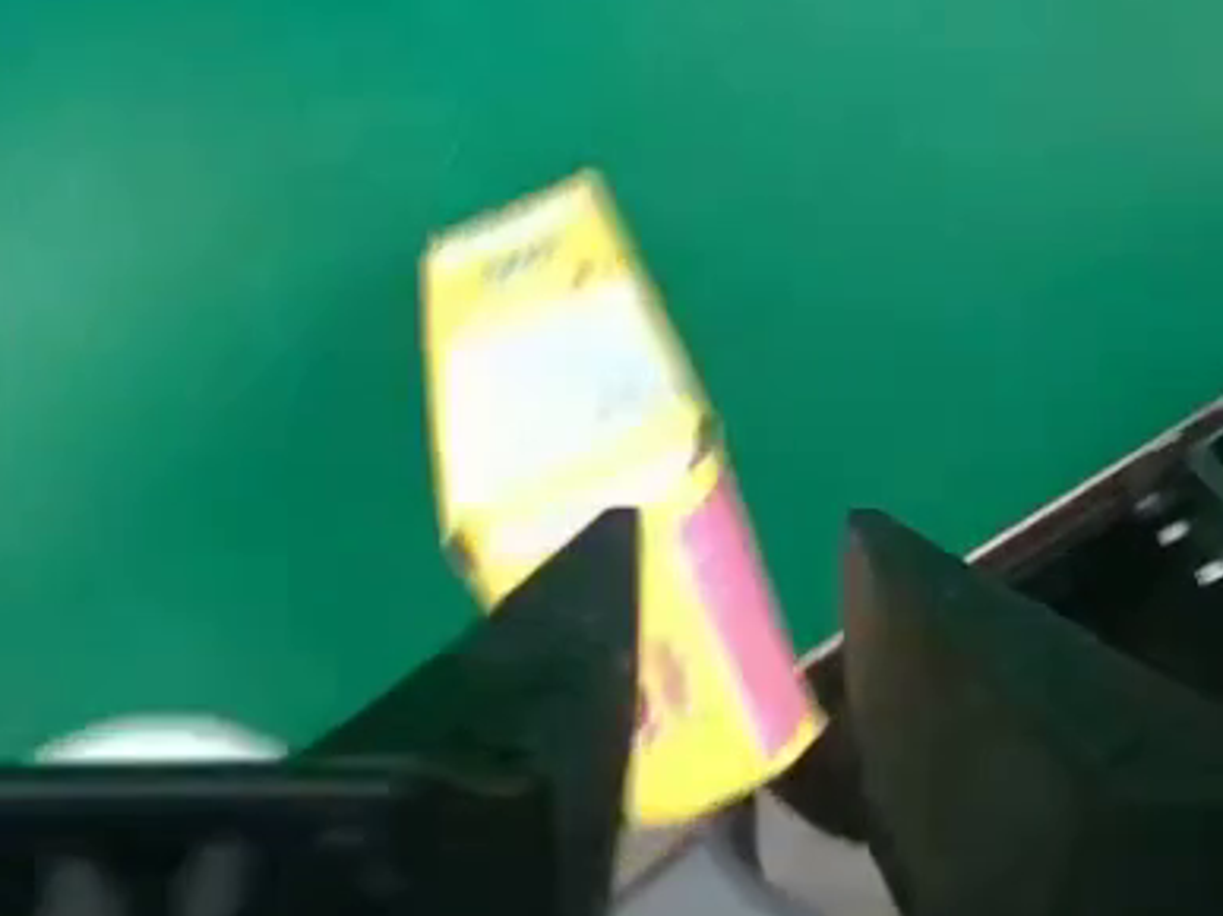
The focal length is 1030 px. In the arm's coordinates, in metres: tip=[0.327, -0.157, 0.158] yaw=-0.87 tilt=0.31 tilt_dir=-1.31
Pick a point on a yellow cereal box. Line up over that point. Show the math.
Yellow cereal box: at (573, 427)
Going straight down, the gripper lands at: (507, 157)
Gap right in the picture ≈ -0.005 m (measured in the arm's xy plane; from this camera angle, the point appears right of the landing spot)
Gap up in the picture ≈ -0.019 m
Picture right, in the arm's axes = (cos(yaw), sin(yaw)) = (cos(-0.87), sin(-0.87)) = (0.645, -0.764)
Picture up, in the arm's axes = (-sin(yaw), cos(yaw)) = (0.764, 0.645)
Move = gap right * picture right + gap up * picture up = -0.005 * (0.645, -0.764) + (-0.019) * (0.764, 0.645) = (-0.018, -0.008) m
Target = tip + move = (0.327, -0.157) + (-0.018, -0.008) = (0.309, -0.165) m
Distance to move = sqrt((-0.018)^2 + (-0.008)^2) = 0.01970 m
Lined up before moving (within 0.02 m)? 0.01970 < 0.02, so yes
